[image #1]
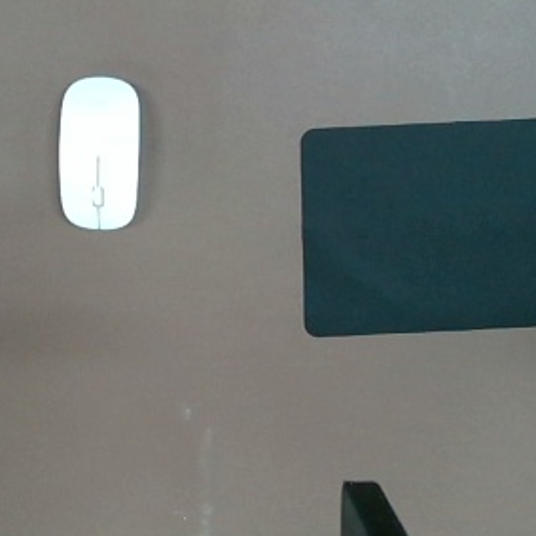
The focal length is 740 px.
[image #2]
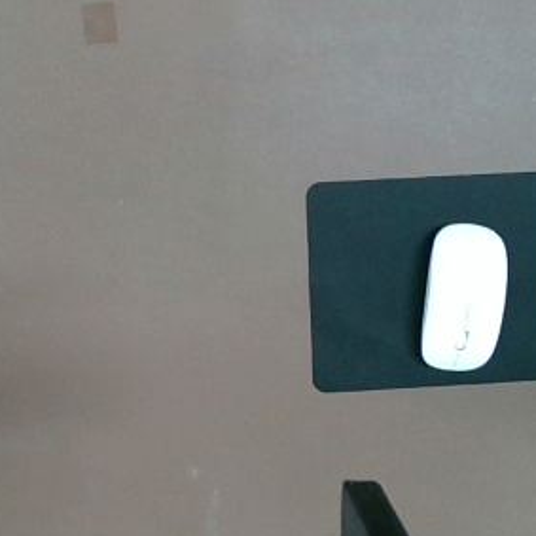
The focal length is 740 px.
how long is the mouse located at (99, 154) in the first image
0.114 m
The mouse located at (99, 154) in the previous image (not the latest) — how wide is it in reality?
0.060 m
